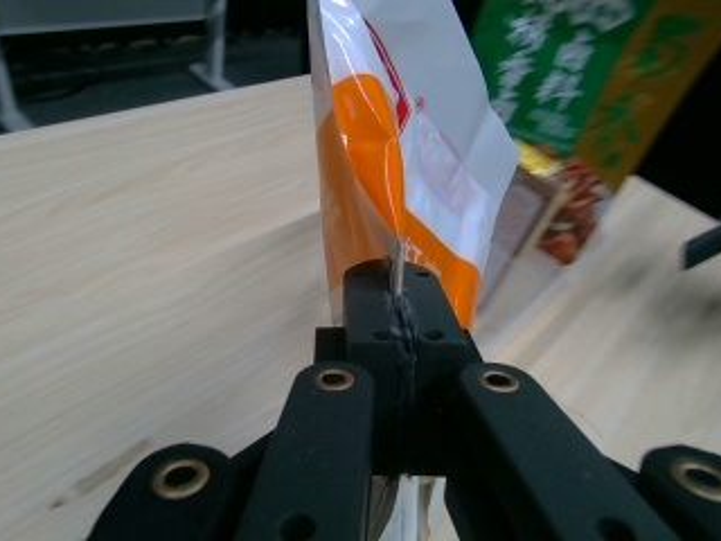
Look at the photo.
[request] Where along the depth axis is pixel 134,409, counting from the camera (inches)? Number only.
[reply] 10.4
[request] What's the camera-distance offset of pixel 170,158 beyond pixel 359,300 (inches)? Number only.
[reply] 13.1
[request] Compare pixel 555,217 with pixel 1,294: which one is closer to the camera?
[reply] pixel 1,294
